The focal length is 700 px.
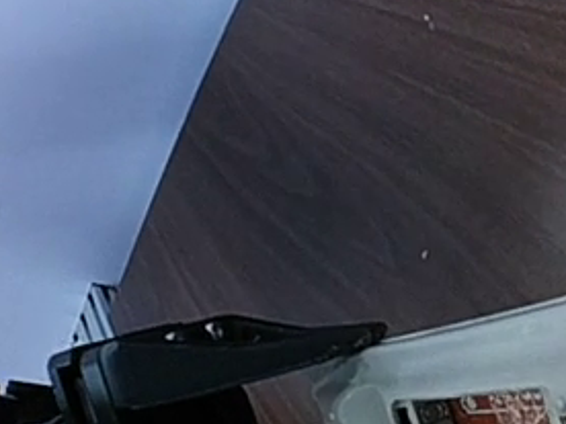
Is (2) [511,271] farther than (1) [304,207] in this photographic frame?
No

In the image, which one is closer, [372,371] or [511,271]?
[372,371]

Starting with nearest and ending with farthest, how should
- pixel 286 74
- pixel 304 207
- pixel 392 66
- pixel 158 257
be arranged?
1. pixel 392 66
2. pixel 304 207
3. pixel 286 74
4. pixel 158 257

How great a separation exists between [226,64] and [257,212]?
0.174m

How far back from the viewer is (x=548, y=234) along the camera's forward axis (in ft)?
1.038

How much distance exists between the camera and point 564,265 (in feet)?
0.998

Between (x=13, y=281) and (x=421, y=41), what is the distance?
21.07 inches

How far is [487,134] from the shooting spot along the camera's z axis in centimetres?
36.2

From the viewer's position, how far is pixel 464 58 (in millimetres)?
387

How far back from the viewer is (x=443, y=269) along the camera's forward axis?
14.45 inches

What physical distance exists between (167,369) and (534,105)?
23.7cm

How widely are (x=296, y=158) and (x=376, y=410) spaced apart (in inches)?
13.52

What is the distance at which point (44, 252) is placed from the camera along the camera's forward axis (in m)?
0.741

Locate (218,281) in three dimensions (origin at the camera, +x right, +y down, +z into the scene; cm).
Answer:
(-5.2, 5.6, 56.3)

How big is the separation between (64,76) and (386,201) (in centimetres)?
39.6

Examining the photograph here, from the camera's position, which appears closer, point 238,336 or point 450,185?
point 238,336

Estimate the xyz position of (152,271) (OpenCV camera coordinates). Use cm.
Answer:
(-12.6, 5.8, 66.6)

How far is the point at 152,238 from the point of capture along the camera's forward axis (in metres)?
0.684

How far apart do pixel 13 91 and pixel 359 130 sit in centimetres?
38.0

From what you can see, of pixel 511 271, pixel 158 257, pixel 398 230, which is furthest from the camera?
pixel 158 257

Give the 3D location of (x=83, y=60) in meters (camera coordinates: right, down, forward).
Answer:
(-0.202, -0.148, 0.666)

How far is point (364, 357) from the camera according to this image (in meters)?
0.183

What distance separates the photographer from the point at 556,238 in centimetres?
31.2
